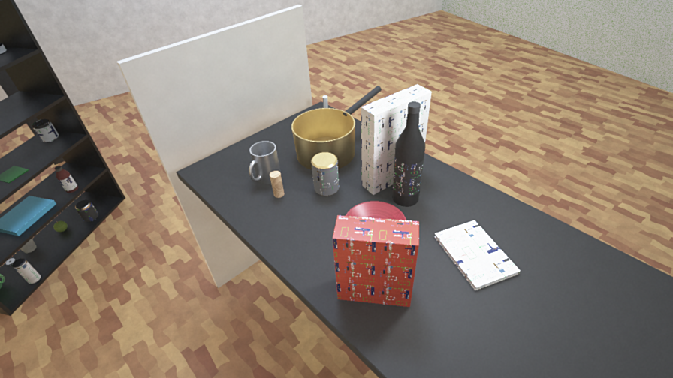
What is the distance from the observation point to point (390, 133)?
3.321ft

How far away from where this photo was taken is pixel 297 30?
4.618 ft

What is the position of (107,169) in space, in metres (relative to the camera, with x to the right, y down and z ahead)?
(-1.266, -0.106, 2.121)

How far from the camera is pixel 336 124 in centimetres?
130.9

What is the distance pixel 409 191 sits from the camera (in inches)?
40.82

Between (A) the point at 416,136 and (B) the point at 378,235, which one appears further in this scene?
(A) the point at 416,136

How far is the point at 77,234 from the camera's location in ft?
6.733

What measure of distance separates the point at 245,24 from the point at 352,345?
103.9 cm

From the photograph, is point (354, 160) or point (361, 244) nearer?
point (361, 244)

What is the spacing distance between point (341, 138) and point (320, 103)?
17.51 inches

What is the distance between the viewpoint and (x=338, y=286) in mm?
831

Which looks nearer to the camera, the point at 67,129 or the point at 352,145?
the point at 352,145

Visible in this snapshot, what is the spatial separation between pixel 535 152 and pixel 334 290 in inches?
80.09

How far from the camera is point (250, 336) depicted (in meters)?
1.582

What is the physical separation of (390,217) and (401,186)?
0.088 meters

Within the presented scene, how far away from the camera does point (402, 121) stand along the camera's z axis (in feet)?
3.339

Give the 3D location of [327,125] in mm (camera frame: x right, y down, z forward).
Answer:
(-32, -219, 1323)
